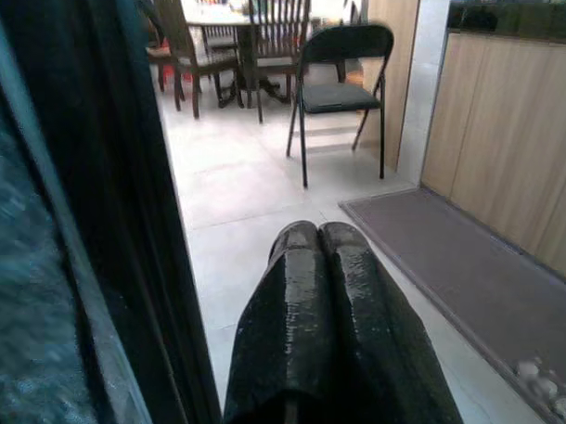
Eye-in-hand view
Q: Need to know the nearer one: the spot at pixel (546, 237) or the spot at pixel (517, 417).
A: The spot at pixel (517, 417).
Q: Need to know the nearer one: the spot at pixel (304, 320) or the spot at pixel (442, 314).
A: The spot at pixel (304, 320).
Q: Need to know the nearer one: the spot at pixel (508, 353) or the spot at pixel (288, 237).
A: The spot at pixel (288, 237).
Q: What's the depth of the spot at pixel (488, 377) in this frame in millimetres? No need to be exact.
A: About 947 mm.
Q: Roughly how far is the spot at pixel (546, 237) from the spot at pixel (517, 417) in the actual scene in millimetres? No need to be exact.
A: About 650 mm.
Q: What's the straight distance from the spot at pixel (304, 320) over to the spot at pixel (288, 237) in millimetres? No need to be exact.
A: About 29 mm.
